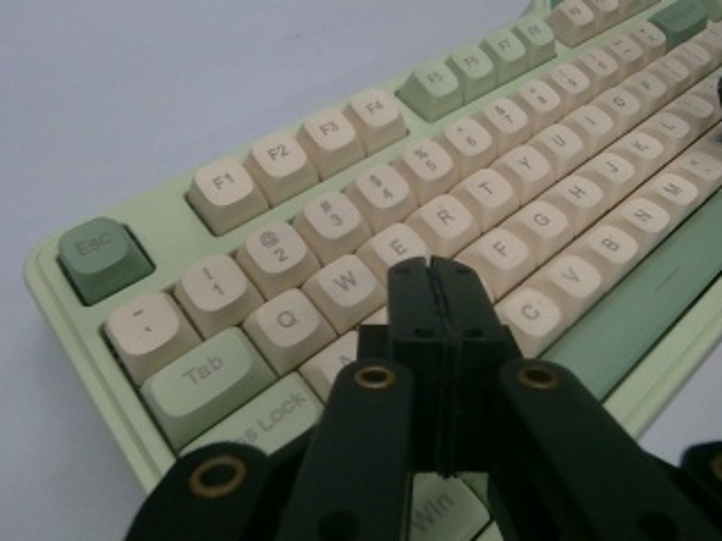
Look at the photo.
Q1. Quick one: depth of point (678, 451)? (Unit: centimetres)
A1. 13.7 cm.

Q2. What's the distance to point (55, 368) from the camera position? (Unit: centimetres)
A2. 14.9 cm.

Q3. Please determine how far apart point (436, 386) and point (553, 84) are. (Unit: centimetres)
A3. 15.3 cm.

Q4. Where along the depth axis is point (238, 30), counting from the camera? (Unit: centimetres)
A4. 25.8 cm.

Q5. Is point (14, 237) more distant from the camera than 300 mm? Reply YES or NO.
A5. NO.

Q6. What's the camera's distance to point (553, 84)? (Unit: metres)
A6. 0.184 m.

